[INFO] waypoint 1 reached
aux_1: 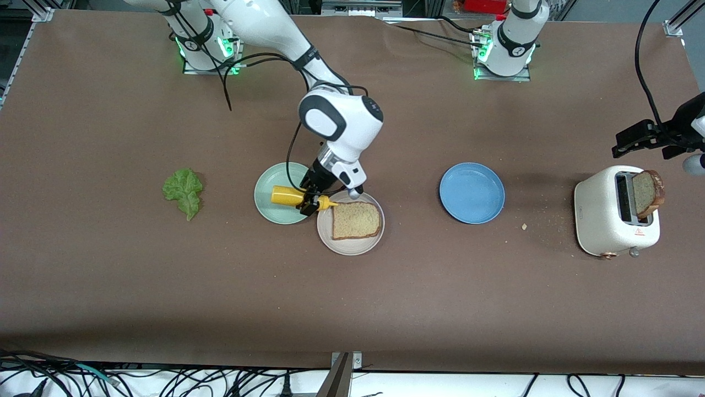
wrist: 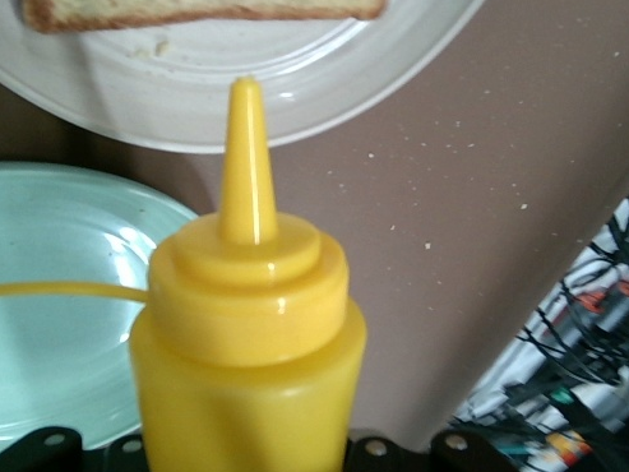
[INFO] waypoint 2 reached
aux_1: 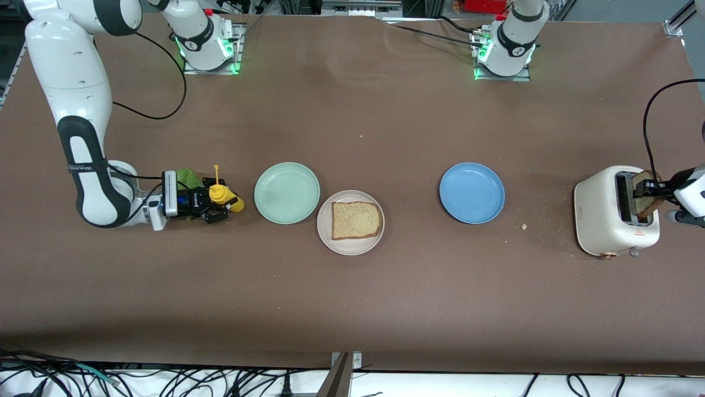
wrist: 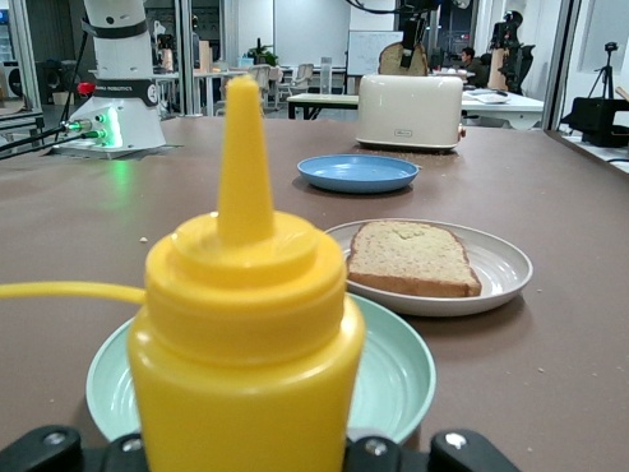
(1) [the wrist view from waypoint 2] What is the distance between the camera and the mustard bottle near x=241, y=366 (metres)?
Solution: About 0.082 m
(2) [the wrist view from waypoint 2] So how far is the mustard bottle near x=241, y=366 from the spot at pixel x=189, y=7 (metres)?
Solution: About 1.738 m
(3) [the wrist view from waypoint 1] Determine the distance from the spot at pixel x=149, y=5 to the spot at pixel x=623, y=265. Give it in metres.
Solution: About 0.611 m
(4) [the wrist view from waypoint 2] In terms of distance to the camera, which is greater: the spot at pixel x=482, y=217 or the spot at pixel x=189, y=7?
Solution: The spot at pixel x=189, y=7
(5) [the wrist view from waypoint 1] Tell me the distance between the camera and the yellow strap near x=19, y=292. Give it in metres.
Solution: About 0.201 m
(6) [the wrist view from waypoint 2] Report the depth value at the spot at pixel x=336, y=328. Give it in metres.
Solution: About 0.091 m
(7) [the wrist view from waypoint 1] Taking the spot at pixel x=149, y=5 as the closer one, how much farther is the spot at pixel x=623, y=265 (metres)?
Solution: About 0.440 m
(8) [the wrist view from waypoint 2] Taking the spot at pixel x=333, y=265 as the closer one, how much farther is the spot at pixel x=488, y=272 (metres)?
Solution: About 0.374 m
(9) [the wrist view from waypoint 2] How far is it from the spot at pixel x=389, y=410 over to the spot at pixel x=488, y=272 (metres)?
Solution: About 0.229 m
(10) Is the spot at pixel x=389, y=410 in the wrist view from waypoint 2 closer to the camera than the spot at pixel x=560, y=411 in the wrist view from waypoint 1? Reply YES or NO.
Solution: YES
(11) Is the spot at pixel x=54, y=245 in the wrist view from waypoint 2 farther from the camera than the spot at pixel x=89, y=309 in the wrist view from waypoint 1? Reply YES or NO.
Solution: YES
